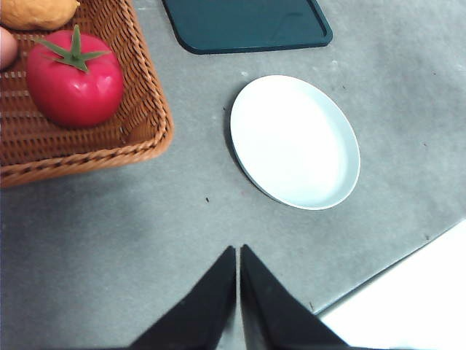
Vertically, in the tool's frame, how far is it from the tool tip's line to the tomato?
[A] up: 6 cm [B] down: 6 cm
[A] up: 6 cm
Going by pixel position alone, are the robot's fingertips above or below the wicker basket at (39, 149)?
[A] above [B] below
[B] below
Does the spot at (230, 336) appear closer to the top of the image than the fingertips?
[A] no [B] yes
[A] no
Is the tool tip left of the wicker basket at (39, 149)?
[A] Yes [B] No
[B] No
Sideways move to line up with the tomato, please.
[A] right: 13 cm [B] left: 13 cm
[B] left: 13 cm
